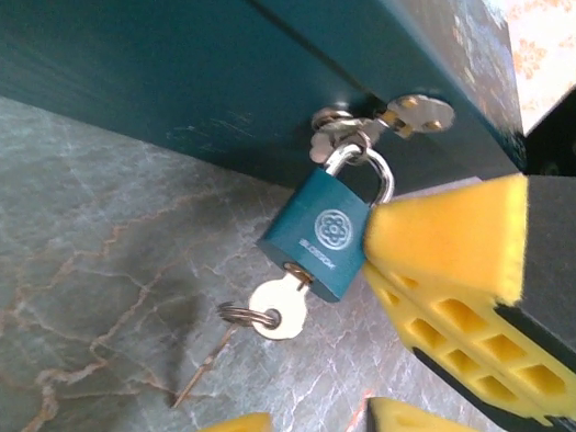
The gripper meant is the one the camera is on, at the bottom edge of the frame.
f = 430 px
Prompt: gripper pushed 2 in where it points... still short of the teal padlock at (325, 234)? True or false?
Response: false

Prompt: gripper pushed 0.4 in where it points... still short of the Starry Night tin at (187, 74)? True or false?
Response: true

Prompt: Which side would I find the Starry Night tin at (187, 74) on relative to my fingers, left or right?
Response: left

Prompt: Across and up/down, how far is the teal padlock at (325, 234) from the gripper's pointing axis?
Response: right by 0.1 in / up by 1.3 in

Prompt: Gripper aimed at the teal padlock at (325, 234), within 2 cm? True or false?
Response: false

